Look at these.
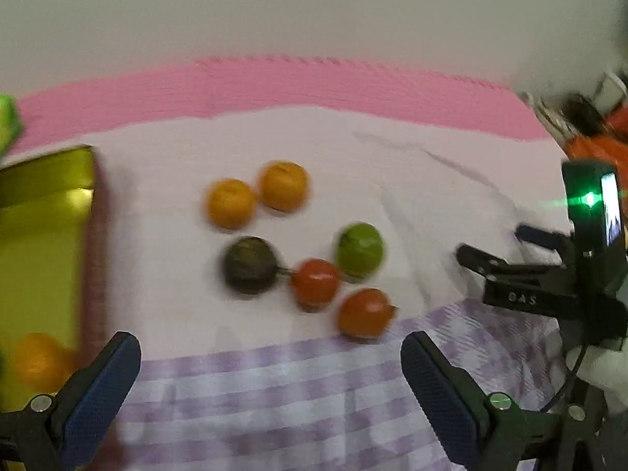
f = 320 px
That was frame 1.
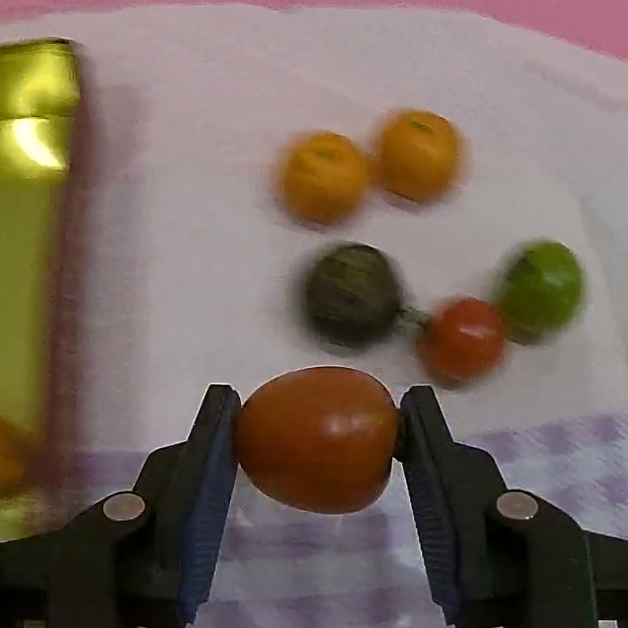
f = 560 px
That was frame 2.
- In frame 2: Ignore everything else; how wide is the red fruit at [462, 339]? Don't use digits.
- three centimetres
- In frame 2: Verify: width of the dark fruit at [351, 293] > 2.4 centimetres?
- yes
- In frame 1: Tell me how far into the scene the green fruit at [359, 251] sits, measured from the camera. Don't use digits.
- twenty-one centimetres
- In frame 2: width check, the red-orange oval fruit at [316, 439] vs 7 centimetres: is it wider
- no
